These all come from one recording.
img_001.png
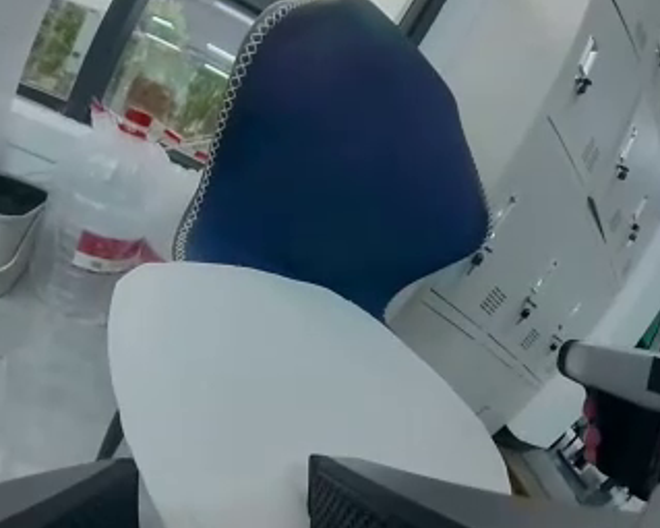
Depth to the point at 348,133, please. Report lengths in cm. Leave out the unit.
38.4
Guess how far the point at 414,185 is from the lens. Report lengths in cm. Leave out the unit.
46.6
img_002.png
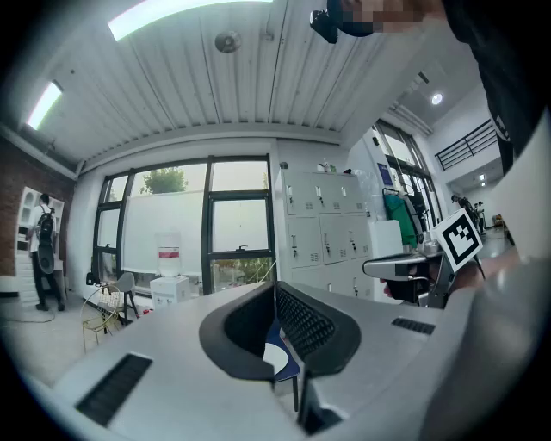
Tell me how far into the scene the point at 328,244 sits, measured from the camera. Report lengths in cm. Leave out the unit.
116.6
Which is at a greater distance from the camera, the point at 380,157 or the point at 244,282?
point at 380,157
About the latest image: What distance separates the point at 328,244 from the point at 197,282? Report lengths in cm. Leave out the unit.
184.5
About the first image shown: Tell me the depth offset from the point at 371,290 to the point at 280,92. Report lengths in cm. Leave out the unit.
-22.4
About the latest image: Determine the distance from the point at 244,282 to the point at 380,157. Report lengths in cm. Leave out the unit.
366.9
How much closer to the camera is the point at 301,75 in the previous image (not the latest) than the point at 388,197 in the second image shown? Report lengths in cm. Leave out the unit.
133.0
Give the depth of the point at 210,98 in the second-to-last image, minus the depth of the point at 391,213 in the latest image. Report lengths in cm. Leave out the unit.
-45.0
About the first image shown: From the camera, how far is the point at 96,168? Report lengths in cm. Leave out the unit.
55.9
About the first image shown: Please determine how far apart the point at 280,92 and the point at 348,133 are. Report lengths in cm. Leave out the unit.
10.3
